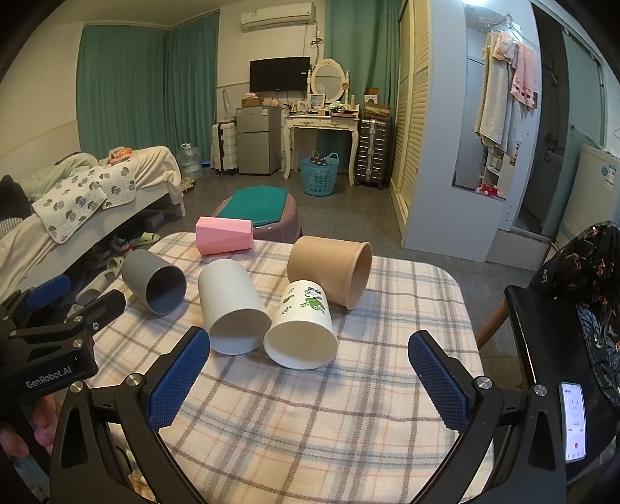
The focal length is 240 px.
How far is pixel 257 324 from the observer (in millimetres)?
249

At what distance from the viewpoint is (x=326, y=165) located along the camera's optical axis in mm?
1920

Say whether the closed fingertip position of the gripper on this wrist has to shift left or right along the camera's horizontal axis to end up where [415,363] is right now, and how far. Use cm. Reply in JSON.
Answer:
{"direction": "right", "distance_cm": 4.8}

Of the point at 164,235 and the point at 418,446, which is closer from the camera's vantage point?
the point at 418,446

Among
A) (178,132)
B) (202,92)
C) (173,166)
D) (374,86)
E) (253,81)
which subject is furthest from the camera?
(178,132)

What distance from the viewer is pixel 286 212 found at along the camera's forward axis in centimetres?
67.4

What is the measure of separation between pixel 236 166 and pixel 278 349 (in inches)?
111.41

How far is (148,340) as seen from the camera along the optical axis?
0.804 ft

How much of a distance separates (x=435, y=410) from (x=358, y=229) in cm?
146.0

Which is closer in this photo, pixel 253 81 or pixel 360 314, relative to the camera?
pixel 360 314

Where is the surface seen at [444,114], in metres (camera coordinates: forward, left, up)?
(0.894, -0.675, 0.736)

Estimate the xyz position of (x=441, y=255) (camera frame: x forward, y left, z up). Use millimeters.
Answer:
(1352, -836, 31)

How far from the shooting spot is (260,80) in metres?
2.20

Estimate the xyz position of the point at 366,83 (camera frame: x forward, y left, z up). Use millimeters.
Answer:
(2018, -616, 1920)

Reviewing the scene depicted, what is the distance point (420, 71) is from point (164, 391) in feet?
6.52

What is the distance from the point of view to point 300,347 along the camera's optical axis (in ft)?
0.71

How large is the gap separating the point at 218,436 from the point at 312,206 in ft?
6.00

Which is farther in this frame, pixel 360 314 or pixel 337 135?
pixel 337 135

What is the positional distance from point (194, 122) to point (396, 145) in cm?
279.8

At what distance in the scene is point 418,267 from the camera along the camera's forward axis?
1.251 ft

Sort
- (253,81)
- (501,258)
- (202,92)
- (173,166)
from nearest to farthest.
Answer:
(501,258)
(173,166)
(253,81)
(202,92)

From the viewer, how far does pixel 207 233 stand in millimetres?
372

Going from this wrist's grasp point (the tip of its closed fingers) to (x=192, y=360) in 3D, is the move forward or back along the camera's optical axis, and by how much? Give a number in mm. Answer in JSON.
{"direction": "back", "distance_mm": 44}

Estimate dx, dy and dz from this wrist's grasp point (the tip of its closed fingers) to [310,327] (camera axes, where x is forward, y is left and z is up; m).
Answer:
(0.077, 0.001, -0.022)

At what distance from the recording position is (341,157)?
244.8 cm

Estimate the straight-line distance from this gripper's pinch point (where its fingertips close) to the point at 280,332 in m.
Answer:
0.09

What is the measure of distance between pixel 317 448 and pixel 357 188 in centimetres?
234.5
